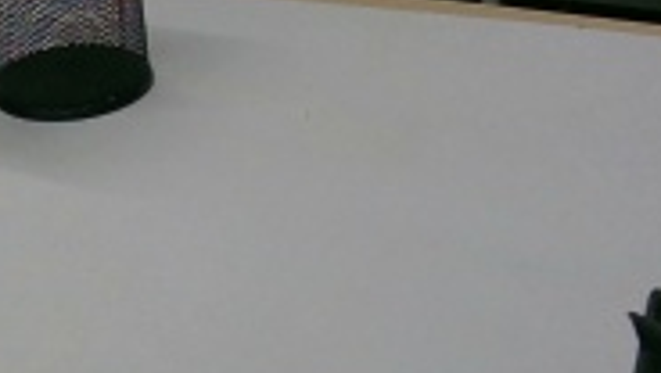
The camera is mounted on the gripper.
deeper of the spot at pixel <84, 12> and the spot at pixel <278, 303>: the spot at pixel <84, 12>
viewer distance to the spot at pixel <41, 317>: 24cm
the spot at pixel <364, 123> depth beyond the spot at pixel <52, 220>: 8cm
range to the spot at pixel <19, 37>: 34cm
